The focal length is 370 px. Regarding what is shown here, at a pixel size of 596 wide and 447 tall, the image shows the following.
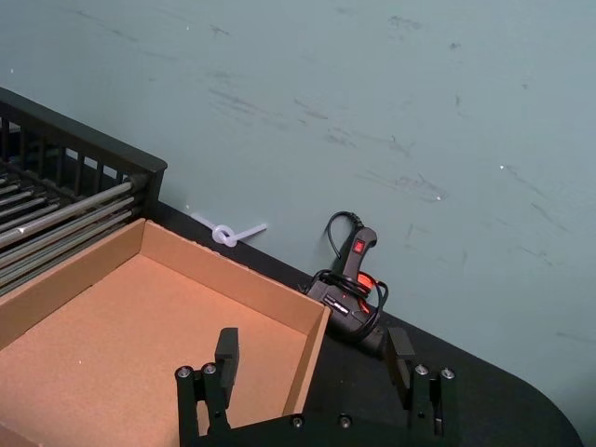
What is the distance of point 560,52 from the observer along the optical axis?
0.31 m

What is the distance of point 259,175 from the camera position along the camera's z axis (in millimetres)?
428

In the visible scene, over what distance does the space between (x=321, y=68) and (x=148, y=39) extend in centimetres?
20.3

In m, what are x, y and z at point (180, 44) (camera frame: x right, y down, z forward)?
(-0.132, -0.203, 0.400)

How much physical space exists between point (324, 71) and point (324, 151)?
0.08 meters

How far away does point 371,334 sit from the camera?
1.185 ft

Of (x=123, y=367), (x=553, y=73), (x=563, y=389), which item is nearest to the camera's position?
(x=123, y=367)

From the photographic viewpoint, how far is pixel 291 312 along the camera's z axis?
356 millimetres

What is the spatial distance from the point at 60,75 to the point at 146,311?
1.144 ft

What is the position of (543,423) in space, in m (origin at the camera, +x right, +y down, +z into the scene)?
(0.248, 0.198, 0.370)

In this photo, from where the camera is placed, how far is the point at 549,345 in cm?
39.7

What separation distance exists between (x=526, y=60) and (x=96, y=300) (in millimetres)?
420

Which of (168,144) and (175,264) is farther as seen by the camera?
(168,144)

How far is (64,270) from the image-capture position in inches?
10.76

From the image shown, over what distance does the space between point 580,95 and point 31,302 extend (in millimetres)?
461

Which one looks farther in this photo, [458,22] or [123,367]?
[458,22]

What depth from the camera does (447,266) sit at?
0.40m

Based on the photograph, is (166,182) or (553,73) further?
(166,182)

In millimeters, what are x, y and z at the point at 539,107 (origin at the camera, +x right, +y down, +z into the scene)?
(213, -108, 323)

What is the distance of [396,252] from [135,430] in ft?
0.98

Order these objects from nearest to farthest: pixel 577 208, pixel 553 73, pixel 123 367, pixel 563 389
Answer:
1. pixel 123 367
2. pixel 553 73
3. pixel 577 208
4. pixel 563 389

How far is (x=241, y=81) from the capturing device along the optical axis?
1.295 ft

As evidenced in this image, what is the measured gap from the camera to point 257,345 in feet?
1.07
